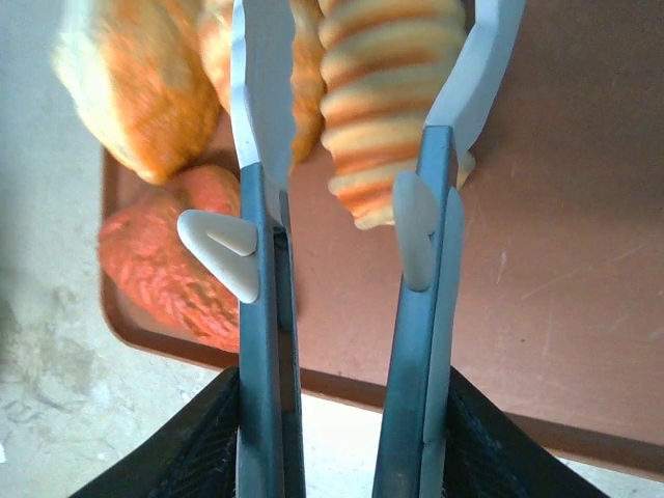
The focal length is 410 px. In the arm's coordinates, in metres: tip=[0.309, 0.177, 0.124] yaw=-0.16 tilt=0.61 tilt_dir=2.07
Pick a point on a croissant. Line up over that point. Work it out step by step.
Croissant: pixel (392, 51)
Going straight down, the gripper lands at: (432, 309)
Error right in the picture ≈ -0.007 m
Error up in the picture ≈ 0.109 m
Picture right, in the arm's axes = (cos(yaw), sin(yaw)) = (cos(-0.16), sin(-0.16)) = (0.987, -0.159)
Picture up, in the arm's axes = (-sin(yaw), cos(yaw)) = (0.159, 0.987)
Move = error right * picture right + error up * picture up = -0.007 * (0.987, -0.159) + 0.109 * (0.159, 0.987) = (0.010, 0.109) m
Goal = tip + move = (0.309, 0.177) + (0.010, 0.109) = (0.319, 0.286) m
Length of the move = sqrt(0.010^2 + 0.109^2) = 0.109 m
Lined up before moving (within 0.02 m)? 0.109 >= 0.02, so no
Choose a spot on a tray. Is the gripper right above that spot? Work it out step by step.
Tray: pixel (558, 326)
Going straight down, the gripper lands at: (432, 309)
Error right in the picture ≈ 0.055 m
Error up in the picture ≈ -0.004 m
Picture right, in the arm's axes = (cos(yaw), sin(yaw)) = (cos(-0.16), sin(-0.16)) = (0.987, -0.159)
Picture up, in the arm's axes = (-sin(yaw), cos(yaw)) = (0.159, 0.987)
Move = error right * picture right + error up * picture up = 0.055 * (0.987, -0.159) + (-0.004) * (0.159, 0.987) = (0.054, -0.013) m
Goal = tip + move = (0.309, 0.177) + (0.054, -0.013) = (0.363, 0.164) m
Length of the move = sqrt(0.054^2 + (-0.013)^2) = 0.056 m
Lined up (within 0.02 m)? 0.056 >= 0.02, so no
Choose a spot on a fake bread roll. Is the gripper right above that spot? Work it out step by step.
Fake bread roll: pixel (128, 64)
Going straight down, the gripper lands at: (432, 309)
Error right in the picture ≈ -0.140 m
Error up in the picture ≈ 0.124 m
Picture right, in the arm's axes = (cos(yaw), sin(yaw)) = (cos(-0.16), sin(-0.16)) = (0.987, -0.159)
Picture up, in the arm's axes = (-sin(yaw), cos(yaw)) = (0.159, 0.987)
Move = error right * picture right + error up * picture up = -0.140 * (0.987, -0.159) + 0.124 * (0.159, 0.987) = (-0.118, 0.145) m
Goal = tip + move = (0.309, 0.177) + (-0.118, 0.145) = (0.191, 0.322) m
Length of the move = sqrt((-0.118)^2 + 0.145^2) = 0.187 m
Lined up (within 0.02 m)? 0.187 >= 0.02, so no
